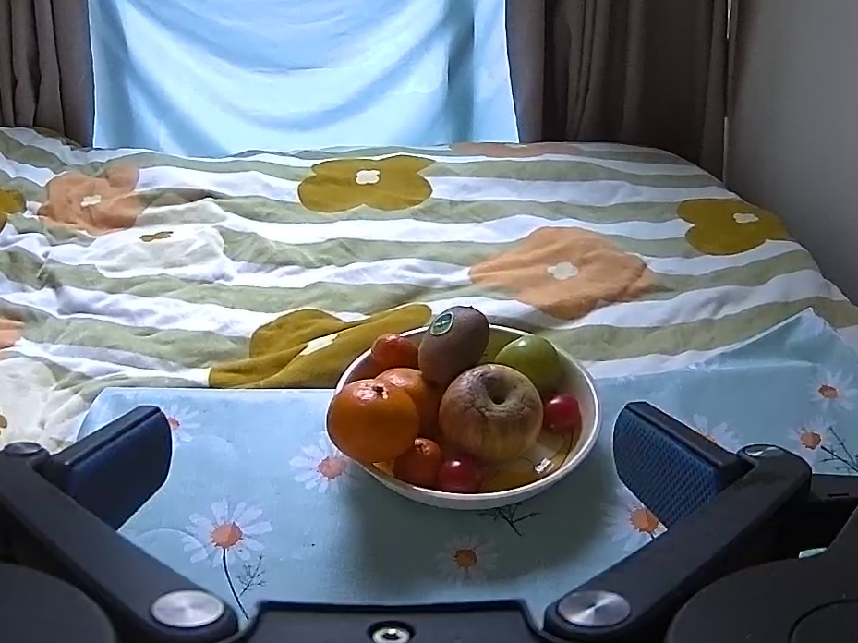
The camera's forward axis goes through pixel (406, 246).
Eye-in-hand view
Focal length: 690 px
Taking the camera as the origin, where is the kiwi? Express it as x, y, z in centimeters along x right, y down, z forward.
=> (4.5, 6.4, 48.7)
